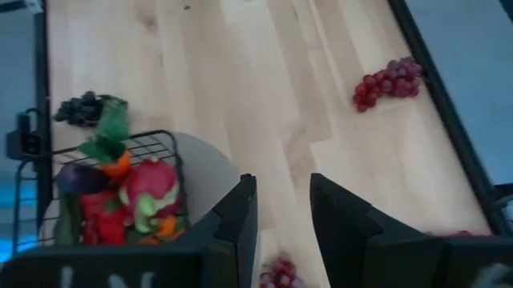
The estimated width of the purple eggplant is 0.036 m.
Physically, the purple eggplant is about 0.068 m in length.
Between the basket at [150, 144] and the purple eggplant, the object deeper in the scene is the basket.
